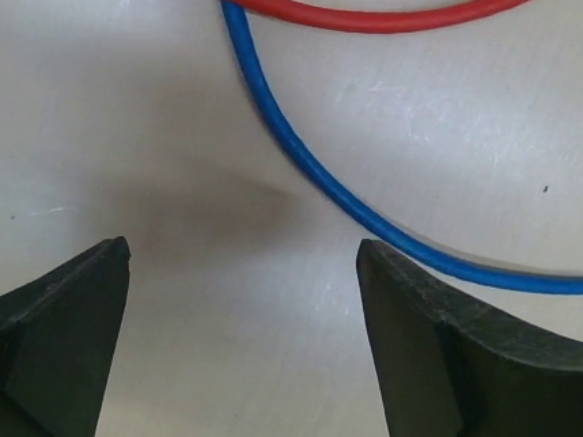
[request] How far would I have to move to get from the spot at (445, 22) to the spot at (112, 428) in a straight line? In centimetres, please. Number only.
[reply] 17.6
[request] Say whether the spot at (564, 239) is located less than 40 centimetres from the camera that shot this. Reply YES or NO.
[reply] YES
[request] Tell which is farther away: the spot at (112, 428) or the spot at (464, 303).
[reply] spot at (112, 428)
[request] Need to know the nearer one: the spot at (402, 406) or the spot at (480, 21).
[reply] spot at (402, 406)
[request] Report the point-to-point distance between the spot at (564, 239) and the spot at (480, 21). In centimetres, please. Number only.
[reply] 8.7
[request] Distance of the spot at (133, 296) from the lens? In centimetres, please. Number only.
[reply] 17.5
